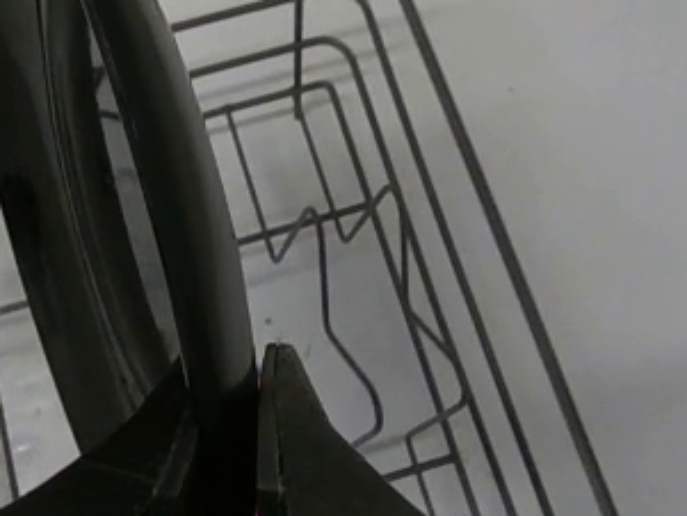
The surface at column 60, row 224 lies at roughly 20.7 centimetres from the camera.
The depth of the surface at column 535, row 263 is 40.0 centimetres.
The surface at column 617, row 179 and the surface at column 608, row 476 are 13.1 centimetres apart.
